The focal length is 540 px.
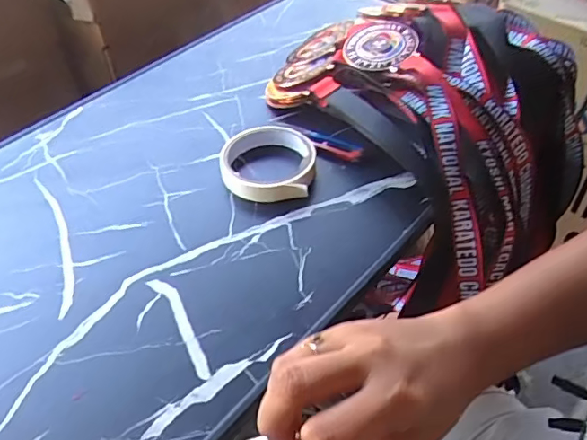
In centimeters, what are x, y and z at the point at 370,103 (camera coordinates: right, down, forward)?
(7.6, -11.5, 53.1)

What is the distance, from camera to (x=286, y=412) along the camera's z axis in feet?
0.803

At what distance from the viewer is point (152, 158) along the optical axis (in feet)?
1.732

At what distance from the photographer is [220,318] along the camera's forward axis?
0.395 metres

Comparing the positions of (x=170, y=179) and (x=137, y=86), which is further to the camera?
(x=137, y=86)

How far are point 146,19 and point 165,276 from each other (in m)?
0.577

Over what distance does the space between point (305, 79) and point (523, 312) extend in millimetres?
333

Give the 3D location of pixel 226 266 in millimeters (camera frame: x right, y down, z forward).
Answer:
(-54, 37, 433)

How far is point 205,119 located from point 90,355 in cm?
28.4

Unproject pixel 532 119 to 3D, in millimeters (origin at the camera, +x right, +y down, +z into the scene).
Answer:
(261, -109, 585)

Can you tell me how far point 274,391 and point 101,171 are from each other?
13.72 inches

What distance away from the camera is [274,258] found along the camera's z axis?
1.425 feet

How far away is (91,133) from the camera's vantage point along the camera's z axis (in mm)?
564

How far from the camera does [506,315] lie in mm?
325

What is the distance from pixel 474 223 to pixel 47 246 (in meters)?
0.366

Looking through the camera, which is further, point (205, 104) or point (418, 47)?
point (205, 104)

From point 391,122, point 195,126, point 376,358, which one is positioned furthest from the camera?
point 195,126

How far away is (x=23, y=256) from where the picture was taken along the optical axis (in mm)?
445

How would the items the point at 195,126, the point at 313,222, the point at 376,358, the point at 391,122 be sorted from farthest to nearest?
the point at 195,126
the point at 391,122
the point at 313,222
the point at 376,358

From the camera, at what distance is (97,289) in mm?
420

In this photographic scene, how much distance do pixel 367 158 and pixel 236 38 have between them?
290 millimetres

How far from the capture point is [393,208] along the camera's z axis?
0.471 metres

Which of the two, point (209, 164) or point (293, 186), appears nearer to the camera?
point (293, 186)
